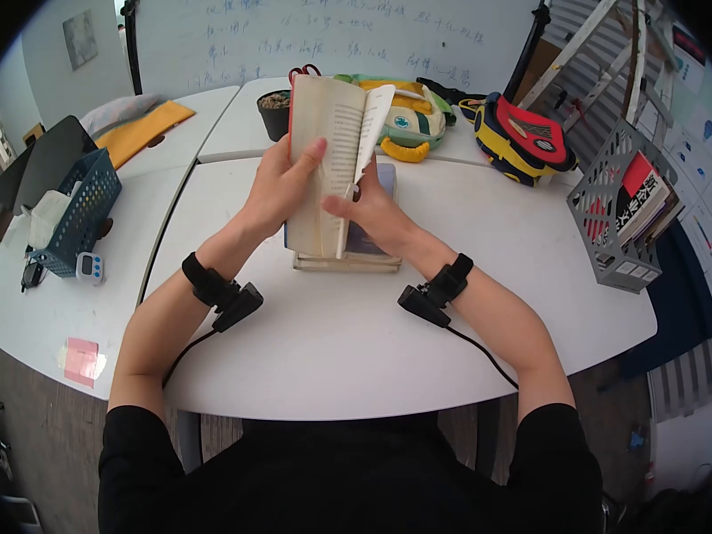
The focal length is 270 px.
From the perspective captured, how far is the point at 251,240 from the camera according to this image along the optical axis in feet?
0.86

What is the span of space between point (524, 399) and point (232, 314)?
365 mm

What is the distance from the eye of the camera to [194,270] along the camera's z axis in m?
0.25

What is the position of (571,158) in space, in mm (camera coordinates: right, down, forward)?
(517, -269, 466)

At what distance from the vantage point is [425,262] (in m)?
0.31

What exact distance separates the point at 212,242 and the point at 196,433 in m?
0.33

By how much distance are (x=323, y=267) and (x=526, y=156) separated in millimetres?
507

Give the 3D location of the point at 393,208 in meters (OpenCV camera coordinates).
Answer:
(0.043, -0.067, 0.304)

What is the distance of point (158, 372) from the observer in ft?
0.80

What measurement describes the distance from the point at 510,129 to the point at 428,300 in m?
0.47

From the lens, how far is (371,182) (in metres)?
0.32

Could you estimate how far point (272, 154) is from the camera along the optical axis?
26.3 cm

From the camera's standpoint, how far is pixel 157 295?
0.24 meters

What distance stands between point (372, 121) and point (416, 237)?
0.14m

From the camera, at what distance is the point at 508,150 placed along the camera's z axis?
506mm

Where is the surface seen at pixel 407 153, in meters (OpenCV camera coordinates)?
(0.109, -0.240, 0.533)

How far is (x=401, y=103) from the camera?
1.950 ft

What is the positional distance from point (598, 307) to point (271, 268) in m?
0.64
